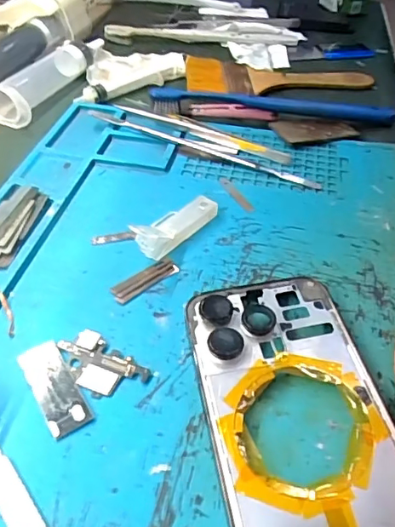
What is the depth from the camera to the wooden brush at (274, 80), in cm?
43.8
